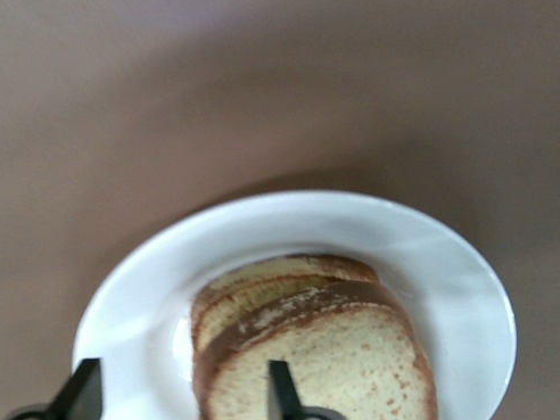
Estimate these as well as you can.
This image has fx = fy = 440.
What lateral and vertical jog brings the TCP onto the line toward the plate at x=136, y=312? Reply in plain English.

About 0.030 m to the left and 0.006 m up.

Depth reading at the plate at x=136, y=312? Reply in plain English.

Somewhere near 0.228 m.

